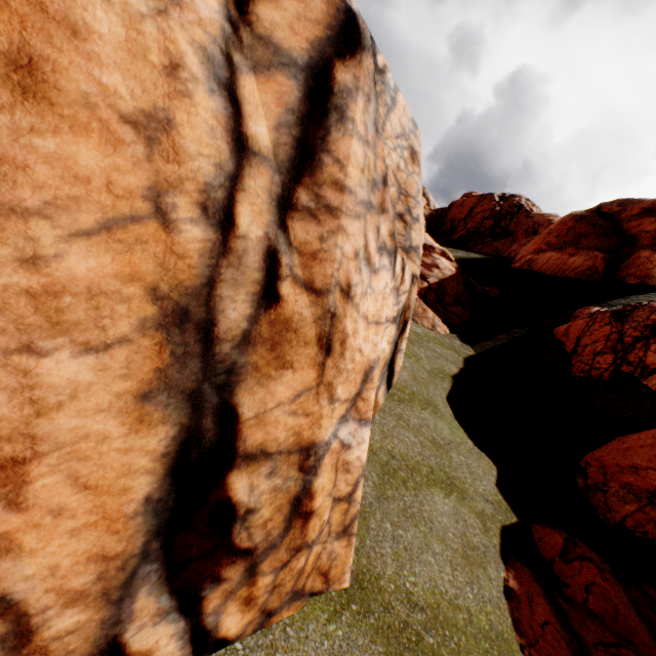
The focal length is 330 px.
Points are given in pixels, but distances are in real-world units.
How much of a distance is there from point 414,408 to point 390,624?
605cm

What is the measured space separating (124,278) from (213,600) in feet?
12.1

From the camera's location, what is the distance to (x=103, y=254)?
2426 mm

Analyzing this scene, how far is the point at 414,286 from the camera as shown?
21.2 feet

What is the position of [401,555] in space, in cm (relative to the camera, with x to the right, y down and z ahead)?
(136, 422, 610)

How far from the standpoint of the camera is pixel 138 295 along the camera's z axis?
8.63ft

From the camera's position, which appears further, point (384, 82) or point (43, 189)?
point (384, 82)

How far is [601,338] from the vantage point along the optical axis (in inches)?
565

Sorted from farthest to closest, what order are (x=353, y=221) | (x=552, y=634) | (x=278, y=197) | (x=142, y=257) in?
(x=552, y=634) > (x=353, y=221) > (x=278, y=197) > (x=142, y=257)

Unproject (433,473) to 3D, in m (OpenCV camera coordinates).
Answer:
(2.72, 3.75, 8.48)

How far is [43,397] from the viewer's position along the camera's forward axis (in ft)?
7.82

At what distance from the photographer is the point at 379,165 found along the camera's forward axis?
4.30 meters

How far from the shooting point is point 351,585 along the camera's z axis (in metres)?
5.26

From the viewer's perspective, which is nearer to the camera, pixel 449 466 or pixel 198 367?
pixel 198 367

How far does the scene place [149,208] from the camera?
2.55 metres

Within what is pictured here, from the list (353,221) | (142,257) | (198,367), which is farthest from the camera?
(353,221)

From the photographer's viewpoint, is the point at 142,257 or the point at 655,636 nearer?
the point at 142,257

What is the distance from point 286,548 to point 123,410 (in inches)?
115

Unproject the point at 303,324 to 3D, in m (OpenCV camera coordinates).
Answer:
(-0.27, -0.04, 3.74)

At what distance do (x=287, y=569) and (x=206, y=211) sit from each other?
451 cm

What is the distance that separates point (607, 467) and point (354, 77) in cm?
1344

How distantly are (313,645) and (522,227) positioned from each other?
165 ft

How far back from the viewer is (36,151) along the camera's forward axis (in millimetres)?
2096
